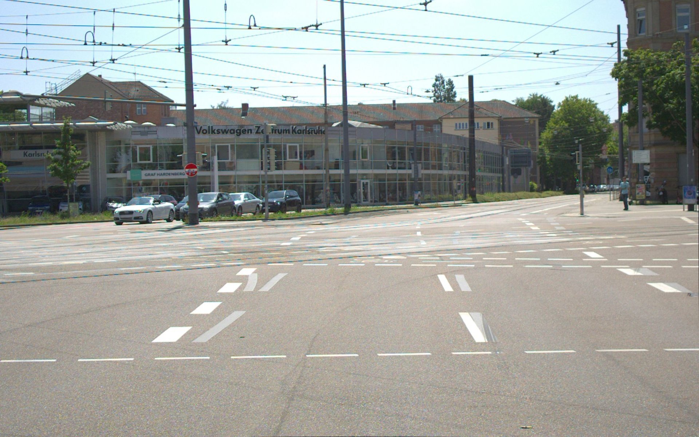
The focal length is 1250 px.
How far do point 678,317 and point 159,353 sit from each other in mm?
6869

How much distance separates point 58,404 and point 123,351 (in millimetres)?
3164

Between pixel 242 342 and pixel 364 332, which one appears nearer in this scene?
pixel 242 342

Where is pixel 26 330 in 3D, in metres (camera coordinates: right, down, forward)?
(-3.63, 1.31, 14.10)

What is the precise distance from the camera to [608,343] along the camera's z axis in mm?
12910

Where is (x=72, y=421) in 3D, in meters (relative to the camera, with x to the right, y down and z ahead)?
(-1.84, 1.39, 8.38)

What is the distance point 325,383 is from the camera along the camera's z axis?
1007 centimetres

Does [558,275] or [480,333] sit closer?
[480,333]

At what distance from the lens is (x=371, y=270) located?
22.6 m

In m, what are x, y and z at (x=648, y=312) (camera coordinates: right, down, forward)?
(3.85, 1.25, 15.95)

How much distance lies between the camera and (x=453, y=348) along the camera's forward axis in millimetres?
12457

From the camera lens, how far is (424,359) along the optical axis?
38.0 ft

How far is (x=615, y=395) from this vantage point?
9586mm

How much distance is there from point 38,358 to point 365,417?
14.6ft

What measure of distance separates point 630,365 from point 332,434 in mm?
4206

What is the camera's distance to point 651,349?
12.4 metres

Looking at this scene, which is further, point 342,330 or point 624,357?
point 342,330

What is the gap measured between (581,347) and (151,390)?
4679 mm

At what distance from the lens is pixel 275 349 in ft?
40.7

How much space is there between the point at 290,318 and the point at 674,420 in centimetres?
752

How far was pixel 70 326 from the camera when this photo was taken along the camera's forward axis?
14.6 meters

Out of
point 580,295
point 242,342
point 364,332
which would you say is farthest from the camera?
point 580,295

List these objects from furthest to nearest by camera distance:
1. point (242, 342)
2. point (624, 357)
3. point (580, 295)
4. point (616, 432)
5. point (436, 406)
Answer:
point (580, 295) → point (242, 342) → point (624, 357) → point (436, 406) → point (616, 432)
